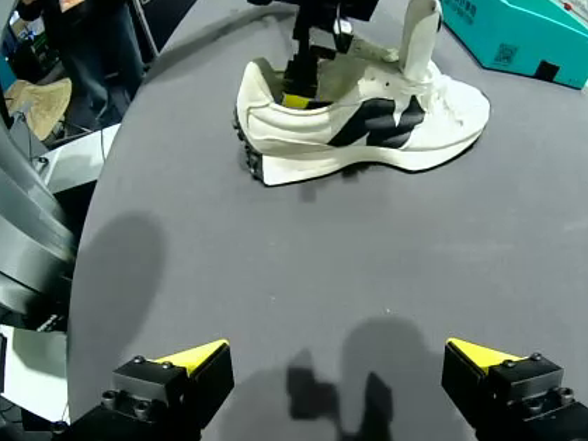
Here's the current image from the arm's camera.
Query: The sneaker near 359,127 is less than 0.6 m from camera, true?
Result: Yep.
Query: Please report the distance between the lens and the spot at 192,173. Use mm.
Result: 336 mm.
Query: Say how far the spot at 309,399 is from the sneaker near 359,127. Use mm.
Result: 238 mm.
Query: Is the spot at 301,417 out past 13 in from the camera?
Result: Nope.
